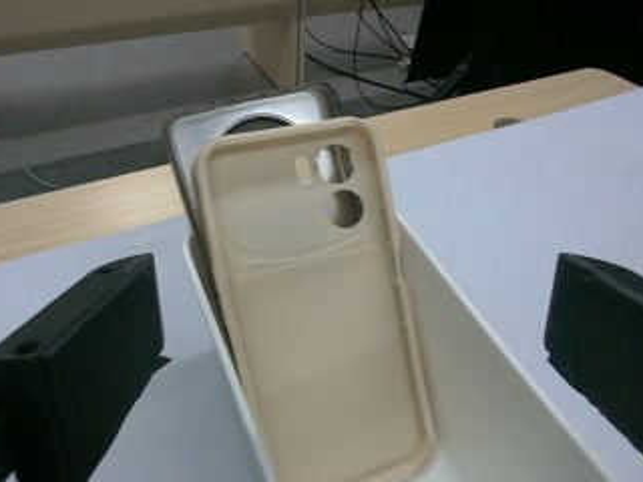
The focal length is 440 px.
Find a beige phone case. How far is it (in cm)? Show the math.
Position in the image: (296, 205)
Opposite edges: (226, 323), (406, 290)
Size in pixels = √((406 - 226)² + (323 - 290)²) = 183 px
Real size ≈ 8.3 cm
Distance = focal length · real size / size in pixels = 440 · 8.3 / 183 = 20.0 cm
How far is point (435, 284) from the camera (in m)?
0.18
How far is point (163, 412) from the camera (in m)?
0.23
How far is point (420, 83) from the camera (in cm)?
175.4
